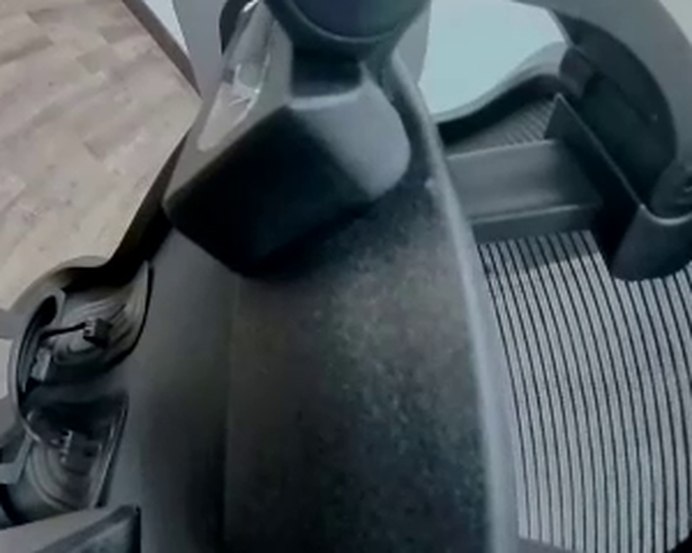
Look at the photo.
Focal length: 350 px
1. Need to know the nearer one: the spot at pixel 125,164 or the spot at pixel 58,164.
spot at pixel 58,164
2. Quick one: the spot at pixel 42,448 nearer the lens than the spot at pixel 74,137? (yes/no)
yes
3. What is the distance between the camera and the spot at pixel 12,123? [millimeters] Leave out the unit.
729
4. Kindly provide the distance between the spot at pixel 35,74 and the spot at pixel 58,164. [millimeters] Leave out the unit.
376
5. Depth estimate for the spot at pixel 128,51, please. [millimeters] Leave out the unit.
1285
